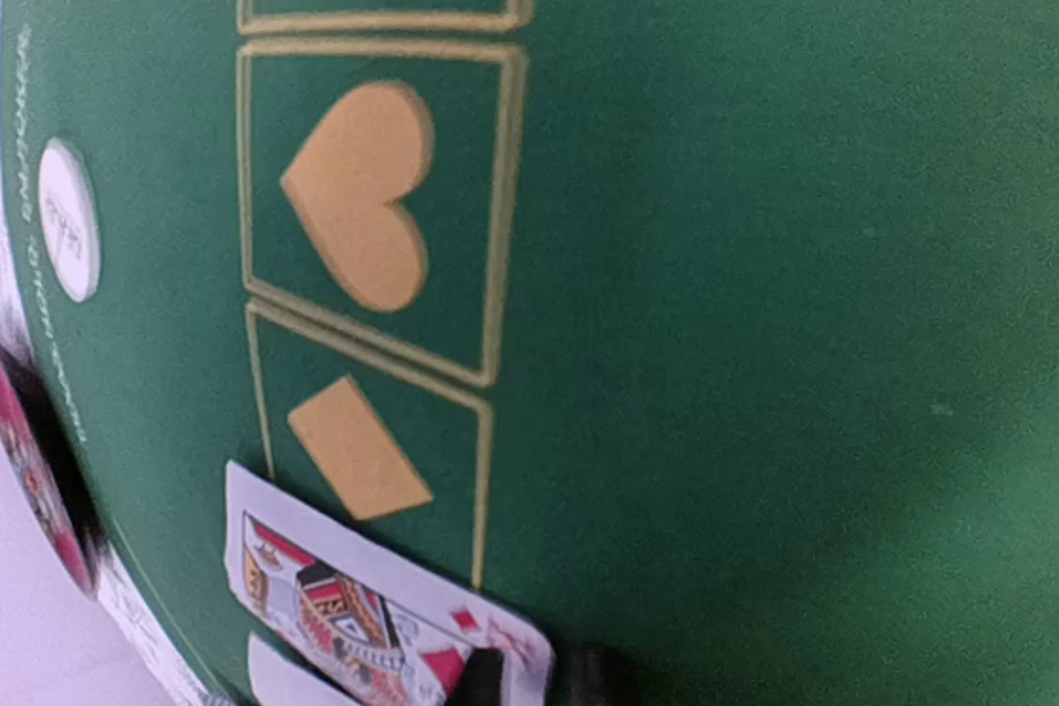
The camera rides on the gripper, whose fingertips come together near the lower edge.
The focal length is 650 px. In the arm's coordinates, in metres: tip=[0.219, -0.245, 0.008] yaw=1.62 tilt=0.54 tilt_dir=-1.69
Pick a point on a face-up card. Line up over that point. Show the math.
Face-up card: at (386, 629)
Going straight down, the gripper lands at: (544, 668)
Offset right in the picture: about -0.033 m
Offset up in the picture: about -0.007 m, ignoring height (the point only appears above the landing spot because of the viewpoint)
Picture right, in the arm's axes = (cos(yaw), sin(yaw)) = (cos(1.62), sin(1.62)) = (-0.049, 0.999)
Picture up, in the arm's axes = (-sin(yaw), cos(yaw)) = (-0.999, -0.049)
Move = offset right * picture right + offset up * picture up = -0.033 * (-0.049, 0.999) + (-0.007) * (-0.999, -0.049) = (0.009, -0.033) m
Target = tip + move = (0.219, -0.245) + (0.009, -0.033) = (0.228, -0.278) m
Distance to move = sqrt(0.009^2 + (-0.033)^2) = 0.034 m
Lined up already (within 0.02 m)? 0.034 >= 0.02, so no
